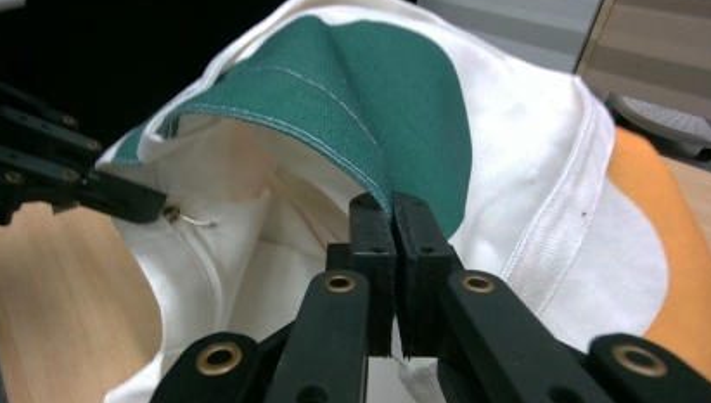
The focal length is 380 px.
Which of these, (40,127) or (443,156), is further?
(40,127)

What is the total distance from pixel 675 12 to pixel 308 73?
4.747 ft

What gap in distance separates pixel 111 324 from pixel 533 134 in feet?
0.987

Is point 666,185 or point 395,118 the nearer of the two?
point 395,118

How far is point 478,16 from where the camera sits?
1.463 m

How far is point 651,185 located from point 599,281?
0.060m

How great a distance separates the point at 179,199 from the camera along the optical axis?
207 mm

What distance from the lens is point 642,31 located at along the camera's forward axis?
3.799 feet

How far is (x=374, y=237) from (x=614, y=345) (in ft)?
0.154

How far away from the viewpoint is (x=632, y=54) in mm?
1201

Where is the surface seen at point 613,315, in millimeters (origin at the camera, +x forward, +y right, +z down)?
(175, 120, 53)

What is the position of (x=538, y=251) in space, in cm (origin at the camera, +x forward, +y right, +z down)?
(16.2, 7.9, 2.2)

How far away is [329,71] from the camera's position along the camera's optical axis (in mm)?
131

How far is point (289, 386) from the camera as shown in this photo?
47mm

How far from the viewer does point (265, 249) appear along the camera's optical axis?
10.31 inches

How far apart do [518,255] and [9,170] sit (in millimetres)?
233

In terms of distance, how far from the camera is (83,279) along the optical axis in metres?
0.292

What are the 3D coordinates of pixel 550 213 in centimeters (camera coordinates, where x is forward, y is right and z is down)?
(16.9, 8.8, 0.5)

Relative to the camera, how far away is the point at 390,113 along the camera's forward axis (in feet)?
0.530

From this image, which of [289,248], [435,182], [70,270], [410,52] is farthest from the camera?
[70,270]

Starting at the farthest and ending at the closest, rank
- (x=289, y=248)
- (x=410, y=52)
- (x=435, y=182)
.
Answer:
(x=289, y=248) > (x=410, y=52) > (x=435, y=182)

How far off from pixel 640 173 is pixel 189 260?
0.246m
